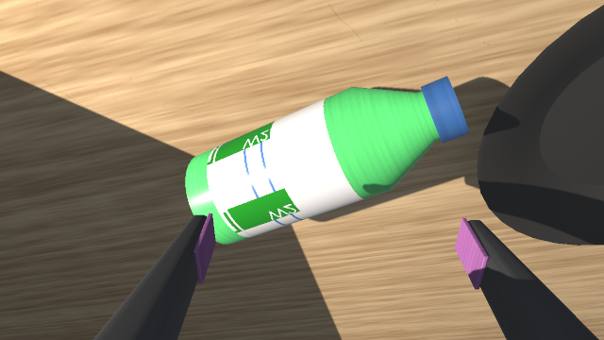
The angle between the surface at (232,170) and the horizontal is 59 degrees.
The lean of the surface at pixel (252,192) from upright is 60 degrees.
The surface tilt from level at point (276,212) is 3 degrees.
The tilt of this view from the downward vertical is 42 degrees.
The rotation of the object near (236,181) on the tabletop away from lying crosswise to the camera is 29 degrees.
